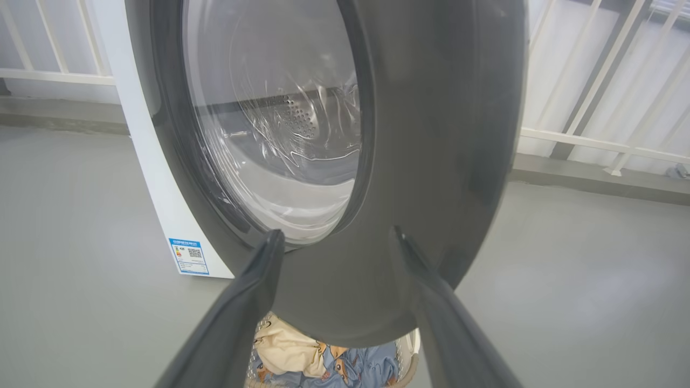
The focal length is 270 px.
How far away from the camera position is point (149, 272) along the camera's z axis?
2.005 ft

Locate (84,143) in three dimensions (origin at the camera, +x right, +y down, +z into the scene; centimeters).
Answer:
(-111.9, -19.6, 110.7)

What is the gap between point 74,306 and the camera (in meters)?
0.517

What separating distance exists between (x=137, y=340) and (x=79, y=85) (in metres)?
1.356

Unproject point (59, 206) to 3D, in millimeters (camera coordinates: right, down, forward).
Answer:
(-847, 53, 755)

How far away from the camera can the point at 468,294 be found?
2.173 feet

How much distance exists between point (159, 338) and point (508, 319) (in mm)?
740

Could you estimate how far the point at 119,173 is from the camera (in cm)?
94.9

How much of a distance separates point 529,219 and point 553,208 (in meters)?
0.192

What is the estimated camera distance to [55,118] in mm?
1097

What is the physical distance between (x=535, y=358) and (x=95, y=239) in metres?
1.072

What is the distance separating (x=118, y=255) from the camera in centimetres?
64.0

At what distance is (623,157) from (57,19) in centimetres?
258.4

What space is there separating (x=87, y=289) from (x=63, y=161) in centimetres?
72.3

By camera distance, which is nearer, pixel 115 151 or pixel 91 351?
pixel 91 351

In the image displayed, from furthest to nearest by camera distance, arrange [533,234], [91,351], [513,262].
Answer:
[533,234] → [513,262] → [91,351]

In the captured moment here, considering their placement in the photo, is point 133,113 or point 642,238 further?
point 642,238

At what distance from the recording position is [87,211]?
757 millimetres

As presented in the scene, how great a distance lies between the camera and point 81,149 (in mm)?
1054

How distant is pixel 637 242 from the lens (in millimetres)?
955

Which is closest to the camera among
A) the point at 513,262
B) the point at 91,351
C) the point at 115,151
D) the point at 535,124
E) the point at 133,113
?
the point at 133,113

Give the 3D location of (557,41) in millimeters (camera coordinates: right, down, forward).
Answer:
(875, -606, 1064)

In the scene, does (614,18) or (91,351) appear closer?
(91,351)
